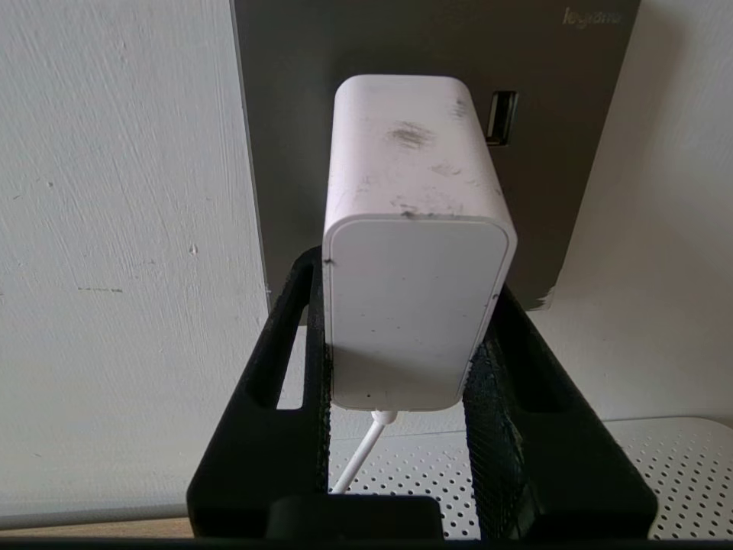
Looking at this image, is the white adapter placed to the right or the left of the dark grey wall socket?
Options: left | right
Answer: left
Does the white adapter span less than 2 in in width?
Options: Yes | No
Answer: Yes
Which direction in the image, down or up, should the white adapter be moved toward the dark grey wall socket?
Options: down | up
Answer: up
